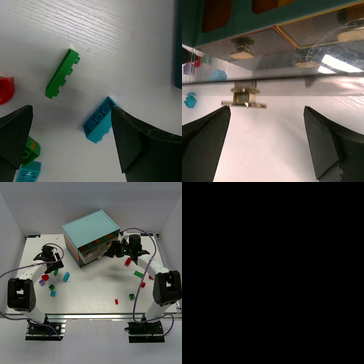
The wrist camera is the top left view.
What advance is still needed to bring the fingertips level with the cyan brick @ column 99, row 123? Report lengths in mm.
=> 16 mm
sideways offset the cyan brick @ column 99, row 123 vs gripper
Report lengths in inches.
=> 1.4 in right
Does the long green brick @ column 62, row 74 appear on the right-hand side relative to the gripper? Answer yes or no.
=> No
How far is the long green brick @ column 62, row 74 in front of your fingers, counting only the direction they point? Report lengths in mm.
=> 45 mm
